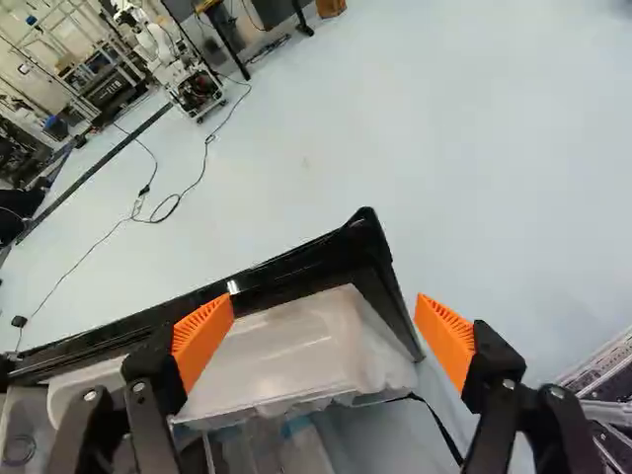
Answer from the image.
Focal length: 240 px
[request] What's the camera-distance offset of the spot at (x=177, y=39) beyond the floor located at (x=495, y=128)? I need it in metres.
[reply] about 1.12 metres
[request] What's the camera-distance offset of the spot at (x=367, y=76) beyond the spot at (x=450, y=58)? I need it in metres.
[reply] about 0.27 metres
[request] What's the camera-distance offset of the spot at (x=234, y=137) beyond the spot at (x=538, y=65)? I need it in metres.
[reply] about 0.90 metres
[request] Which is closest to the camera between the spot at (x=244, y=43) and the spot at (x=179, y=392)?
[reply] the spot at (x=179, y=392)
